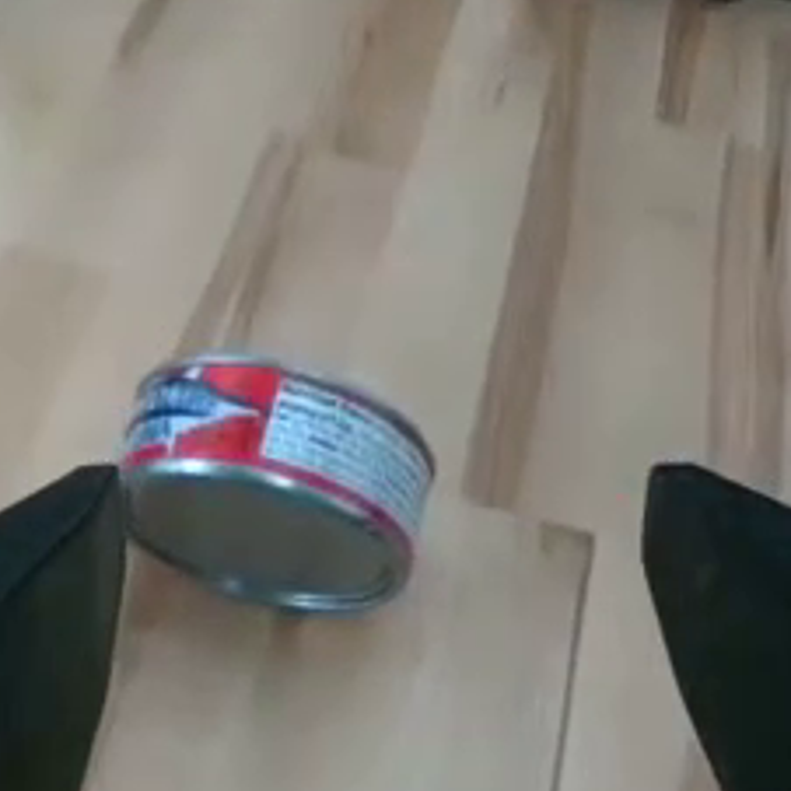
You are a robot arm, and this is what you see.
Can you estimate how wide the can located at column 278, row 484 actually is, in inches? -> 3.1 in
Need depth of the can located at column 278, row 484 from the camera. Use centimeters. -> 27.0 cm
